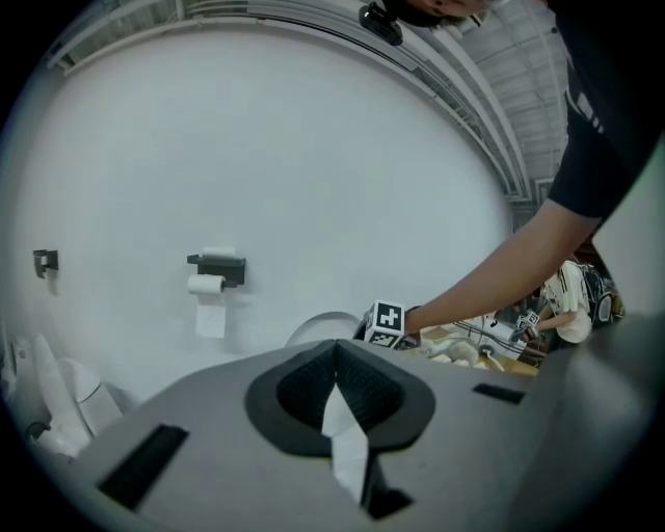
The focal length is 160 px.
depth excess of the spot at [357, 245] over the spot at [260, 324]	12.2 cm
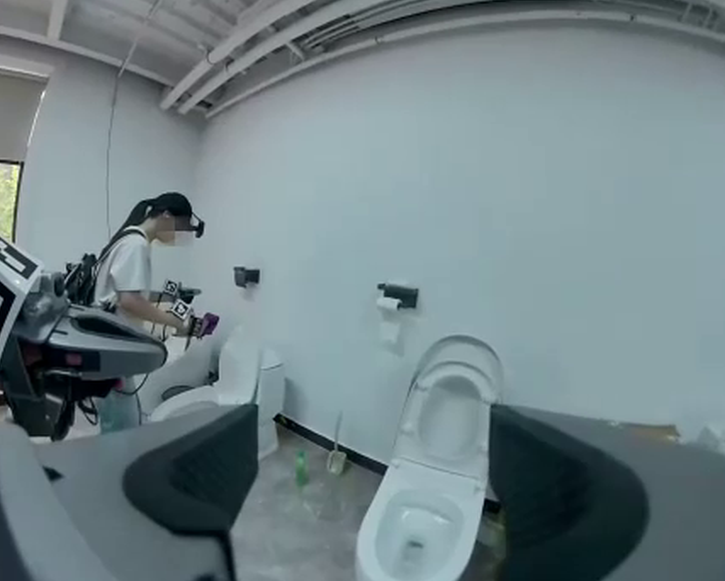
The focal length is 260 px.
depth excess of the spot at [172, 165] over the spot at [185, 102]	28.4 cm
